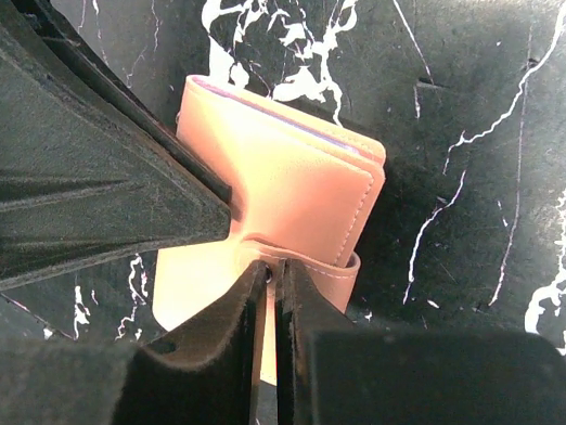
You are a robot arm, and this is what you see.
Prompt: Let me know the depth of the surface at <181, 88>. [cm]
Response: 16.6 cm

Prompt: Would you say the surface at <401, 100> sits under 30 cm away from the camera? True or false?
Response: true

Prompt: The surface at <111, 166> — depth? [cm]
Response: 11.7 cm

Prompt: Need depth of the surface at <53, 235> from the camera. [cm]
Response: 12.3 cm

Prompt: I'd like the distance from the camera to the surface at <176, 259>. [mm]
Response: 176 mm

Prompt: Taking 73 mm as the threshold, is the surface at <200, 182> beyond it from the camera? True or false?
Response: true

